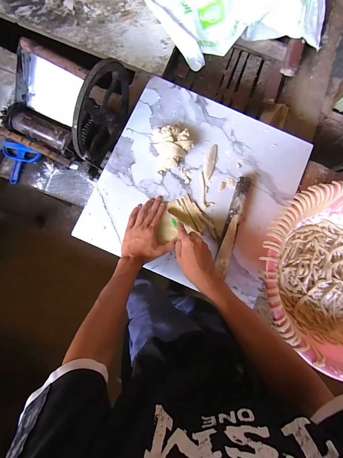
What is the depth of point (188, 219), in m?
0.585
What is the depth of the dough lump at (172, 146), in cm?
59.5
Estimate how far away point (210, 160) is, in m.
0.605
